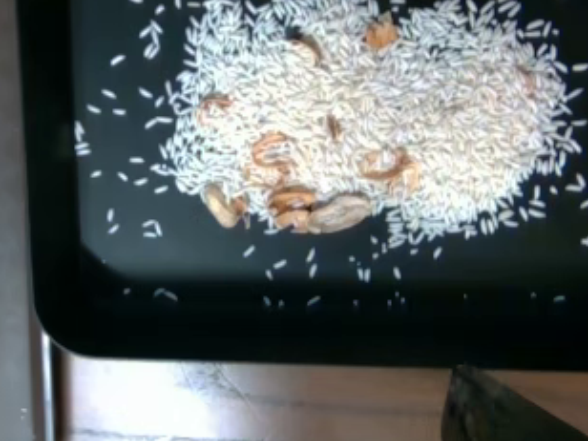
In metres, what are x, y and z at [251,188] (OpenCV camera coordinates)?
(-0.020, -0.014, 0.276)

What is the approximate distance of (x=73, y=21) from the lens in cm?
25.6

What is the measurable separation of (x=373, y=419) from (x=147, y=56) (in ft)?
0.651

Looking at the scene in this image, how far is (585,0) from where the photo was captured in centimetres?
27.2

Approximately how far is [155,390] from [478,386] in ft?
0.777

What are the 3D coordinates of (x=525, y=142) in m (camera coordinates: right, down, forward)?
(0.096, -0.033, 0.281)

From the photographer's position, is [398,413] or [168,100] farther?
[398,413]

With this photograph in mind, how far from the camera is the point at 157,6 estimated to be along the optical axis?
0.258 meters

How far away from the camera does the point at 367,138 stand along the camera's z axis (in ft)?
0.900

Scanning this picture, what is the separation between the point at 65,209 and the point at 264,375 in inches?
4.80

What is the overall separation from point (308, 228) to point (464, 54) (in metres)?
0.098

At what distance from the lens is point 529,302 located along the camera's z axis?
0.298 meters

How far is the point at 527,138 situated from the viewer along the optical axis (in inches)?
11.06

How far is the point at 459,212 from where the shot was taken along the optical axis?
0.938ft

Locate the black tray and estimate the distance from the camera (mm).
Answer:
[58,144], 257 mm

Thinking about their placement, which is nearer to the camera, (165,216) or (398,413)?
(165,216)

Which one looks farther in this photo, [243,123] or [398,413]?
[398,413]

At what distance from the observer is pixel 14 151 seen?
265 mm
